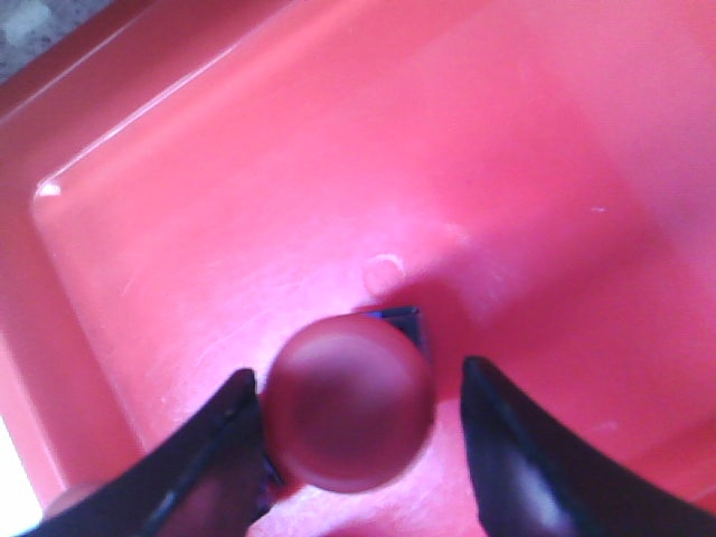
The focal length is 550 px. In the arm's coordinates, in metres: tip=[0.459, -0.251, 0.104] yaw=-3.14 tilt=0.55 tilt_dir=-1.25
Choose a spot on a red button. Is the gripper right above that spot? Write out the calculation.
Red button: at (352, 404)
Spot straight below the gripper: (368, 406)
Gap right in the image ≈ -0.003 m
Gap up in the image ≈ 0.001 m
Image right, in the arm's axes = (cos(yaw), sin(yaw)) = (cos(-3.14), sin(-3.14)) = (-1.000, -0.002)
Image up, in the arm's axes = (-sin(yaw), cos(yaw)) = (0.002, -1.000)
Move = gap right * image right + gap up * image up = -0.003 * (-1.000, -0.002) + 0.001 * (0.002, -1.000) = (0.003, -0.001) m
Goal = tip + move = (0.459, -0.251) + (0.003, -0.001) = (0.462, -0.252) m
Length of the move = sqrt(0.003^2 + (-0.001)^2) = 0.003 m
Lined up (within 0.02 m)? 0.003 < 0.02, so yes
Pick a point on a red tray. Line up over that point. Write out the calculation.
Red tray: at (225, 168)
Spot straight below the gripper: (368, 406)
Gap right in the image ≈ -0.068 m
Gap up in the image ≈ 0.081 m
Image right, in the arm's axes = (cos(yaw), sin(yaw)) = (cos(-3.14), sin(-3.14)) = (-1.000, -0.002)
Image up, in the arm's axes = (-sin(yaw), cos(yaw)) = (0.002, -1.000)
Move = gap right * image right + gap up * image up = -0.068 * (-1.000, -0.002) + 0.081 * (0.002, -1.000) = (0.068, -0.081) m
Goal = tip + move = (0.459, -0.251) + (0.068, -0.081) = (0.527, -0.332) m
Length of the move = sqrt(0.068^2 + (-0.081)^2) = 0.106 m
Lined up before the move (within 0.02 m)? 0.106 >= 0.02, so no
